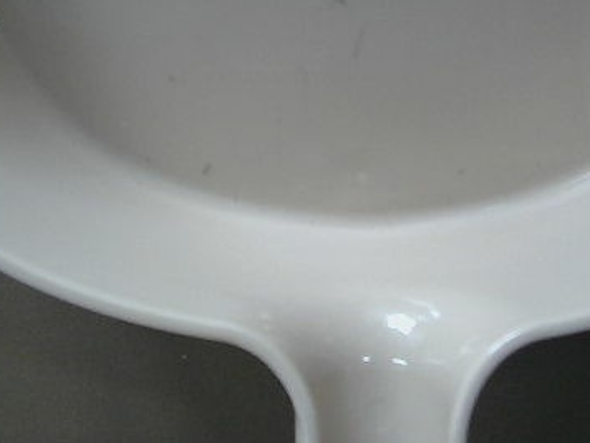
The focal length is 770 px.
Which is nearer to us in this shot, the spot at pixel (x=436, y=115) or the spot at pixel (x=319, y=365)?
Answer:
The spot at pixel (x=319, y=365)
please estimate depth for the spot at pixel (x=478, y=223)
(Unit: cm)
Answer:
18.6 cm
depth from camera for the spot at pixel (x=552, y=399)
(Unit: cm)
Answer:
20.0 cm
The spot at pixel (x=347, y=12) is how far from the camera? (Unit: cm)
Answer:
18.3 cm
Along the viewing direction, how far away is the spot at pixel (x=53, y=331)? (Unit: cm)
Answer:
20.3 cm
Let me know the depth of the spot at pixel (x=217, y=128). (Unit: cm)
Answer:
18.9 cm
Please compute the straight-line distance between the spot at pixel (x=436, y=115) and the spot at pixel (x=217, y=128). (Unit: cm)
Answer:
5.4 cm
